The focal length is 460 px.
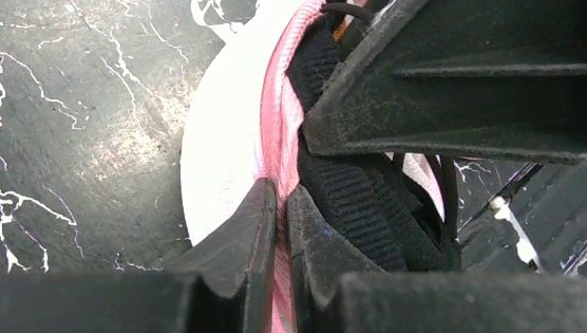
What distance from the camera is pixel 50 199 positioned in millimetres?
232

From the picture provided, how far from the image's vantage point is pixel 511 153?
0.116 meters

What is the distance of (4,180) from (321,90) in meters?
0.178

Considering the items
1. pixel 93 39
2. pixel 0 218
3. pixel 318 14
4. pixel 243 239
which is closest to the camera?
pixel 243 239

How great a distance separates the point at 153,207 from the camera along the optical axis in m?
0.246

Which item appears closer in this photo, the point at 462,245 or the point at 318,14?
the point at 318,14

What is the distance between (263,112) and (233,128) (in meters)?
0.016

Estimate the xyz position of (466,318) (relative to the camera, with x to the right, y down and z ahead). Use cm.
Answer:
(1.2, 1.0, 3.2)

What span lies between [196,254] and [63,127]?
0.185 metres

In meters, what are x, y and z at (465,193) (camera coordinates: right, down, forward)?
(0.113, 0.018, 0.302)

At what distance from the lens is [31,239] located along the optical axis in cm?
22.8

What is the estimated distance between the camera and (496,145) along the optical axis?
119 mm

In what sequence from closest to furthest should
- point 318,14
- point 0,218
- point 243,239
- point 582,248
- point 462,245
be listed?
point 243,239 → point 318,14 → point 0,218 → point 462,245 → point 582,248

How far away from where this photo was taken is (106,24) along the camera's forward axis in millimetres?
250

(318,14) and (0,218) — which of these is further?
(0,218)

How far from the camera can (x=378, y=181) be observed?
144 mm

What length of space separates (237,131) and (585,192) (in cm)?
29.5

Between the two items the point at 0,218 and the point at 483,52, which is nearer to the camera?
the point at 483,52

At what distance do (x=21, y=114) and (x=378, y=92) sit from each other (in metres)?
0.196

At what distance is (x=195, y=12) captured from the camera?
0.265m

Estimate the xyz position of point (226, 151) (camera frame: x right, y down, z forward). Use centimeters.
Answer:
(-2.3, -0.5, 15.8)

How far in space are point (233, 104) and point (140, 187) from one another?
113 millimetres

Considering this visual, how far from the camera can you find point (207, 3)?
0.878 feet
